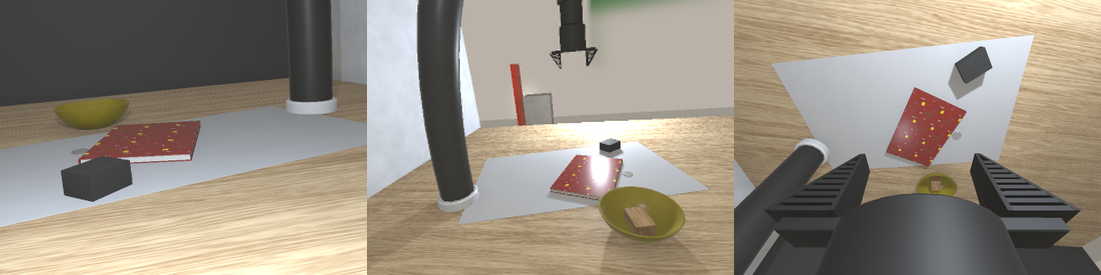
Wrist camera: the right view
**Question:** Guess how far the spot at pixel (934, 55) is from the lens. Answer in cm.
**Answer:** 31.2

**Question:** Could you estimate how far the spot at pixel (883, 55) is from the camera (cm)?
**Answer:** 31.2

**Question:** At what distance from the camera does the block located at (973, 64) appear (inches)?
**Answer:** 11.7

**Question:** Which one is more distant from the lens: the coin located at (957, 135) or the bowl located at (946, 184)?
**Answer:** bowl

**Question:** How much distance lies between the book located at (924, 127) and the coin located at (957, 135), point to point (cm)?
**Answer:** 9.8

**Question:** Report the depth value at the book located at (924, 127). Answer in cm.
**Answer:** 40.0

